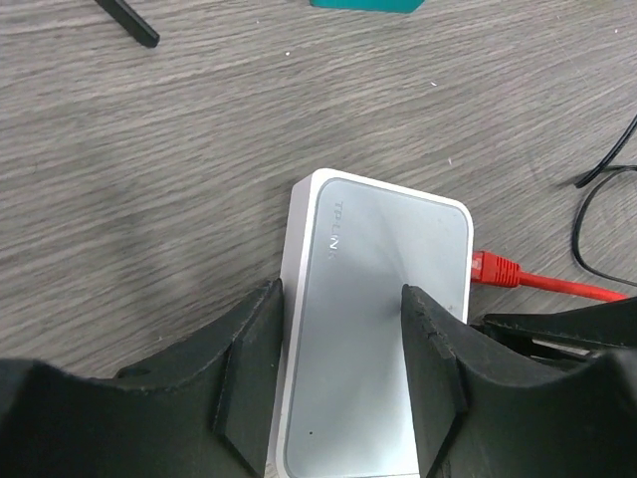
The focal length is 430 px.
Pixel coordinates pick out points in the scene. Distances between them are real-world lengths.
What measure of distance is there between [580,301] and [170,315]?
0.666 ft

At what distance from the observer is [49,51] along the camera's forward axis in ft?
0.449

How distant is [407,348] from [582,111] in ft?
0.647

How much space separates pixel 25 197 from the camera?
5.18 inches

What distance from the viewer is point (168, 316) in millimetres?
143

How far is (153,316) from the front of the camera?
142 mm

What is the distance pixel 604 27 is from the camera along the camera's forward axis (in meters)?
0.248

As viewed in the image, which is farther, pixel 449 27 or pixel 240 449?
pixel 449 27

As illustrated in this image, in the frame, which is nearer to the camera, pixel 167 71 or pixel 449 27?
pixel 167 71

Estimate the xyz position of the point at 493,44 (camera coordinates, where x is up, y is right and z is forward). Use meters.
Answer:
(0.098, 0.088, 0.210)

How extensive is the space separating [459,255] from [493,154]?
7.2 cm

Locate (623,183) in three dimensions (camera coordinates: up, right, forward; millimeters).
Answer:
(33, 183, 242)

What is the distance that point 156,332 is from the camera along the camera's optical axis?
5.57 inches

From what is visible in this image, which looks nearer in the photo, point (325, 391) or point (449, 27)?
point (325, 391)

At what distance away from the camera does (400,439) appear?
0.149 meters

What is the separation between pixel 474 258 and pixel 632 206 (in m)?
0.147

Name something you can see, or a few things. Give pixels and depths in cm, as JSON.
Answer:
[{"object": "white switch", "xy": [377, 239], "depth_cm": 14.7}]

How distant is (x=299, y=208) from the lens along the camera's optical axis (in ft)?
0.483
